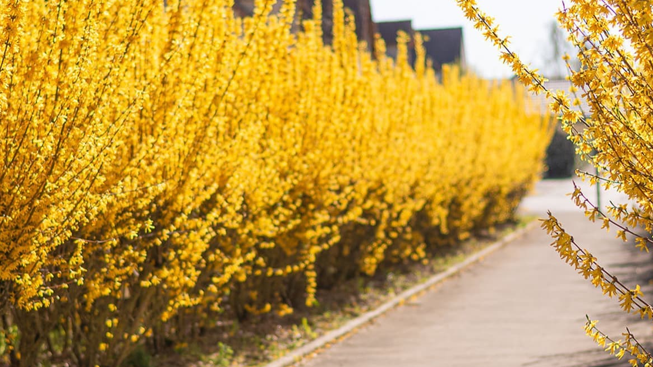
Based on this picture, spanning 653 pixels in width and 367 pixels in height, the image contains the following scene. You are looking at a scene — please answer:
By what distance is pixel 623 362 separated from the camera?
9.61 metres

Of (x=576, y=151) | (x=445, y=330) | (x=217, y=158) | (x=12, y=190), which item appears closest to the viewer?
(x=576, y=151)

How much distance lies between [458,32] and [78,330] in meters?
52.4

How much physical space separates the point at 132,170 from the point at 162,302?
2.27 metres

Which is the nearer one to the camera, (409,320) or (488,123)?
(409,320)

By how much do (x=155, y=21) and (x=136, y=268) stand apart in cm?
198

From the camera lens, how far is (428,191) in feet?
52.5

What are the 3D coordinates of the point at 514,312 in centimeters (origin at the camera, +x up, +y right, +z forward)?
(-172, 251, 1331)

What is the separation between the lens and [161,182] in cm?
684

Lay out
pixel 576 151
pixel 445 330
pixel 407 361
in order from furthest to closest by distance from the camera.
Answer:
pixel 445 330 → pixel 407 361 → pixel 576 151

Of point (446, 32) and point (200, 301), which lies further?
point (446, 32)

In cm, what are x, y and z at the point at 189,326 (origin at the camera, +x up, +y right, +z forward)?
(-156, -148, 1072)

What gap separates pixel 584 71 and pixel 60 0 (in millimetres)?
3198

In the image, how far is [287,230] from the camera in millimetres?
11153

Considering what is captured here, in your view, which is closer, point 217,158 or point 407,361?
point 217,158

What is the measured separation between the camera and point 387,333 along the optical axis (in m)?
12.0

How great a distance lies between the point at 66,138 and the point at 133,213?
69.1 inches

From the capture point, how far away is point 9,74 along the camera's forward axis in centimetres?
524

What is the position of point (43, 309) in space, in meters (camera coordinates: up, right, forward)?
(-0.99, -2.22, 7.73)

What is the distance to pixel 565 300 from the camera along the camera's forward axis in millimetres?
14237

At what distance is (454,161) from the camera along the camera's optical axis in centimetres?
1860

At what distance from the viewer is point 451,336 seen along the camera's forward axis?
1157cm

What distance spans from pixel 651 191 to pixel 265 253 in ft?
24.0
